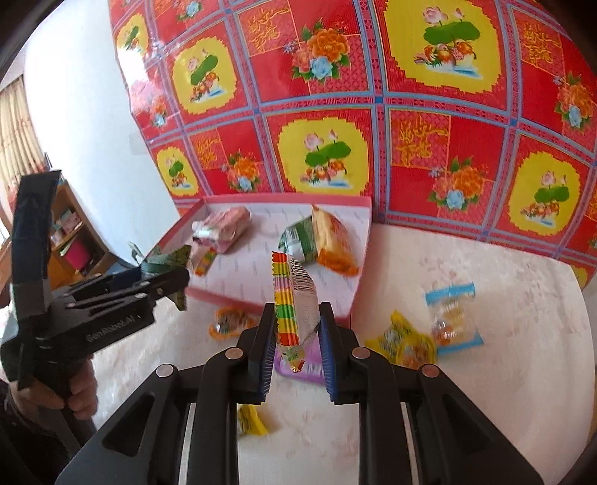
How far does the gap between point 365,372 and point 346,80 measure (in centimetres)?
24.3

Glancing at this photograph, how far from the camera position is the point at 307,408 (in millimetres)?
143

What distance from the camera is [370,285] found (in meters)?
0.218

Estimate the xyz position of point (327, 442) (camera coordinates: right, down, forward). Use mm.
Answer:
(20, 137, 120)

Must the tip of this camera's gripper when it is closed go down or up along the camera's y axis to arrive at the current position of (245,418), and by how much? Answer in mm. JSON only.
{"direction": "down", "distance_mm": 86}

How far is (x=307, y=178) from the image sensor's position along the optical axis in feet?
0.950

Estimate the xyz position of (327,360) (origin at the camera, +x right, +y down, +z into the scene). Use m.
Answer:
(0.011, 0.042, 0.079)

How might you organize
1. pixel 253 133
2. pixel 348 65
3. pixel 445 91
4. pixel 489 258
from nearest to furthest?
pixel 445 91 < pixel 348 65 < pixel 489 258 < pixel 253 133

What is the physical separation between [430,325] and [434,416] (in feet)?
0.502

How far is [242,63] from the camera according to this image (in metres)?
0.199

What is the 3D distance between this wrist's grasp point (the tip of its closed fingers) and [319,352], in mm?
53

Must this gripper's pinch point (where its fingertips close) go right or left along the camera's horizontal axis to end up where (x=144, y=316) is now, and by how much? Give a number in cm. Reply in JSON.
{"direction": "left", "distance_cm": 9.3}

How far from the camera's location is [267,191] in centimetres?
33.2

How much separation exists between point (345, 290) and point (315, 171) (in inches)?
6.01

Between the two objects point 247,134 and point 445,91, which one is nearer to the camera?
point 445,91

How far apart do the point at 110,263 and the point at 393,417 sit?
2001mm

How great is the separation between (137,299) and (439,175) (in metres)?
0.291

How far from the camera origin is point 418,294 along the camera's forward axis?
0.649 ft

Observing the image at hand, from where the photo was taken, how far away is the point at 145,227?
0.651 metres

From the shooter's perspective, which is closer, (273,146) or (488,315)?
(488,315)

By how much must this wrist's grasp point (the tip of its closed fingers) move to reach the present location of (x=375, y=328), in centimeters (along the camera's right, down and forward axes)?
(6.4, 3.1, 5.4)

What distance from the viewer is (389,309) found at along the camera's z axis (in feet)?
0.636

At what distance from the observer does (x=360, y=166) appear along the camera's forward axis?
248 mm

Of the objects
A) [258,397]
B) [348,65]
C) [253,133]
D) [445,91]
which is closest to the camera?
[258,397]

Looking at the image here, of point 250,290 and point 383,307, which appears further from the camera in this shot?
point 250,290

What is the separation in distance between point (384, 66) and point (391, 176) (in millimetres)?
126

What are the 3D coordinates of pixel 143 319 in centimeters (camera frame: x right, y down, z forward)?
(-9.2, 4.1, 10.8)
